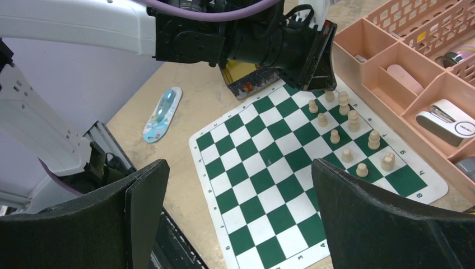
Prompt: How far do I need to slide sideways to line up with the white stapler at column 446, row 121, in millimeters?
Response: About 265 millimeters to the right.

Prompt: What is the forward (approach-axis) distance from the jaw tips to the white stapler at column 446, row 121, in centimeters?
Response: Something like 12.9 centimeters.

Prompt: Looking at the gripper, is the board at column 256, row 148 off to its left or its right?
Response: Going by the photo, right.

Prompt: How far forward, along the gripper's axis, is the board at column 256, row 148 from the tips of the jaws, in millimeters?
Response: 194 millimeters along the approach axis.

